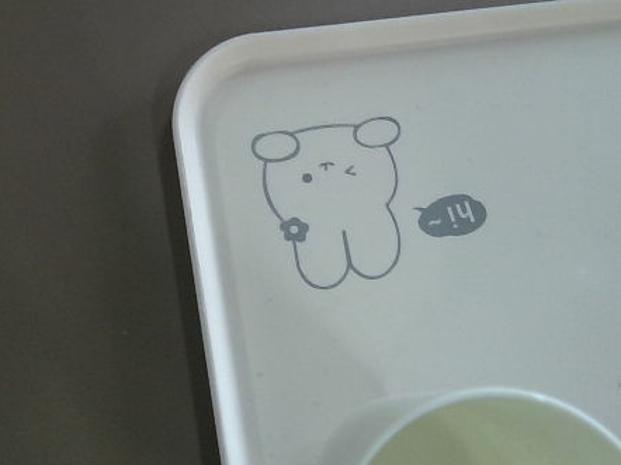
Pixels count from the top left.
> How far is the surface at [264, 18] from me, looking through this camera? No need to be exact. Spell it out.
twenty-six centimetres
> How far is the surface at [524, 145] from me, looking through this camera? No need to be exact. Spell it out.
twenty-seven centimetres
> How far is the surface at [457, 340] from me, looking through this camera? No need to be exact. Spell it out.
twenty-six centimetres
